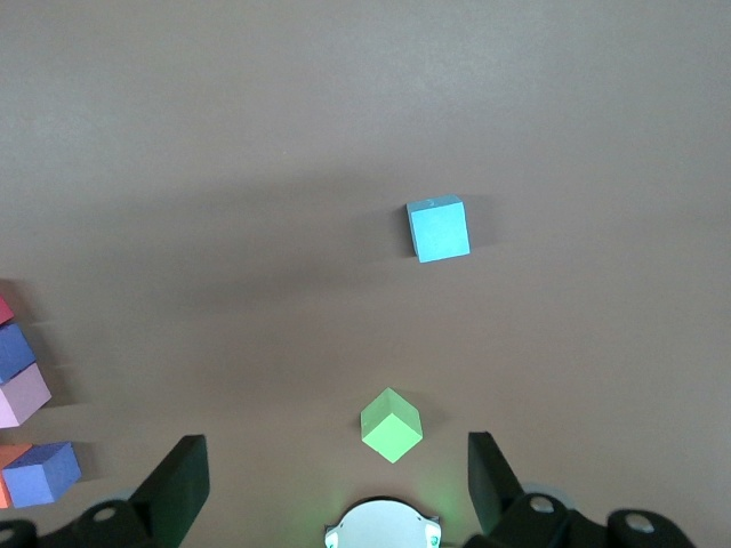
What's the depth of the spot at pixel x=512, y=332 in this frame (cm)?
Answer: Approximately 60.2 centimetres
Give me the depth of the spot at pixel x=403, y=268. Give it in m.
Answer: Approximately 0.570 metres
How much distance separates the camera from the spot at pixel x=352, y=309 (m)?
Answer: Approximately 0.590 metres
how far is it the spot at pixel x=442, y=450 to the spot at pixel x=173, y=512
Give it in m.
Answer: Approximately 0.605 metres
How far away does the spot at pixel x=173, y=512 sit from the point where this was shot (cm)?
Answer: Approximately 12.2 centimetres
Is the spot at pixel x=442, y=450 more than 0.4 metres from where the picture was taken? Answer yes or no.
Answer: Yes
